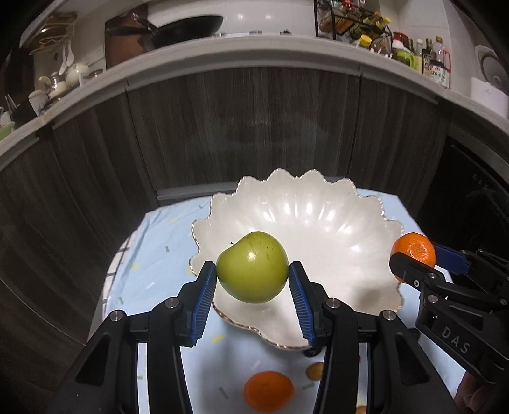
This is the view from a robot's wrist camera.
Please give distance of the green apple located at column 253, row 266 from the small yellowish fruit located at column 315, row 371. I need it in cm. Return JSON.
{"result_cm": 15.0}
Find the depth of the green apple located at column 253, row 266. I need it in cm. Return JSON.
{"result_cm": 10.4}
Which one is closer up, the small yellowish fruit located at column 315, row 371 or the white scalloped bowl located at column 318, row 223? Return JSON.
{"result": "small yellowish fruit"}
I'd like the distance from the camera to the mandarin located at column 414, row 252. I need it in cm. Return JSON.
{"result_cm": 11.2}
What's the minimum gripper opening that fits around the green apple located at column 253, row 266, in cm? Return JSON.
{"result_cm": 4.3}
